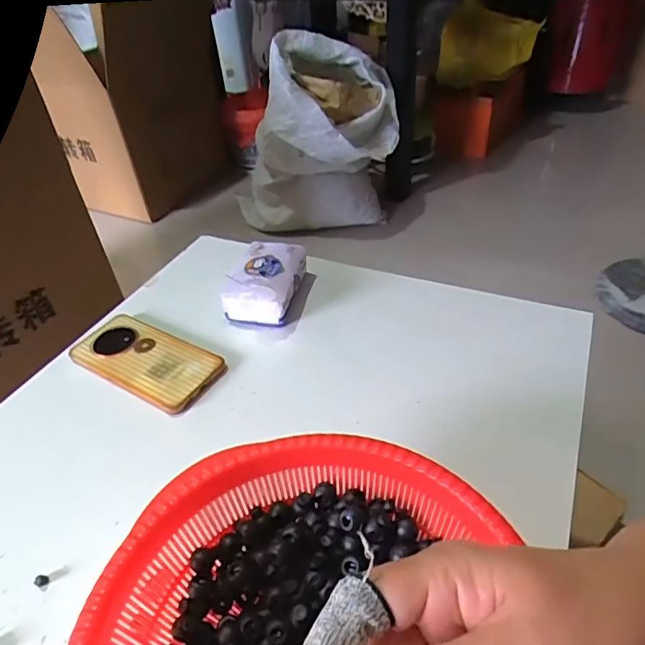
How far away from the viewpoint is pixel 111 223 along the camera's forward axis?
1.77 meters

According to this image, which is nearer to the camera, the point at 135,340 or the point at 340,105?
the point at 135,340

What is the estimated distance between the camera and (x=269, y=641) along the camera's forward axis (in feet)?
0.95

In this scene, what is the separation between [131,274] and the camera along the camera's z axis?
6.183 ft

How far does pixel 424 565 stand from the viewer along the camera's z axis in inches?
7.32

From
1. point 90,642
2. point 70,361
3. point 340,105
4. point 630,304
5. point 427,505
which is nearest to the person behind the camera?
point 90,642

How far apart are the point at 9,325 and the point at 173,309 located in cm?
52.1

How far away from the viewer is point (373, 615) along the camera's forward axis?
174mm

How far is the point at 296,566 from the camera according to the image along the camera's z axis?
1.018ft

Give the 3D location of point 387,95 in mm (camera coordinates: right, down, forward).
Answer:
(188, -653, 1413)

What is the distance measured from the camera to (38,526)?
0.38 metres

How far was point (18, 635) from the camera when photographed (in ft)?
1.07

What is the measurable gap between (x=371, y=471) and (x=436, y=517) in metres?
0.05

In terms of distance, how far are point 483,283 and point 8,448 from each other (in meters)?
1.47

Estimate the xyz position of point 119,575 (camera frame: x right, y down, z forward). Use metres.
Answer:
(-0.109, 0.136, 0.265)

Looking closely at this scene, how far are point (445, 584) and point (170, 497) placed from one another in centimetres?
18.2

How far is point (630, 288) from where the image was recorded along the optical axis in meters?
1.23

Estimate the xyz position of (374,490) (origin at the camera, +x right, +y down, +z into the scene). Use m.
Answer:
(0.034, 0.111, 0.325)

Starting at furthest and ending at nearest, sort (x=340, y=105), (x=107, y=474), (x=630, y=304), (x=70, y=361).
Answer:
1. (x=340, y=105)
2. (x=630, y=304)
3. (x=70, y=361)
4. (x=107, y=474)

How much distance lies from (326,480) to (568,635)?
0.19 metres

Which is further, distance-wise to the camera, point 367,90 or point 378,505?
point 367,90

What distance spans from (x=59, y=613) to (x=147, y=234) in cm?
163.3

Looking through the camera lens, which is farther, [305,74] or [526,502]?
[305,74]
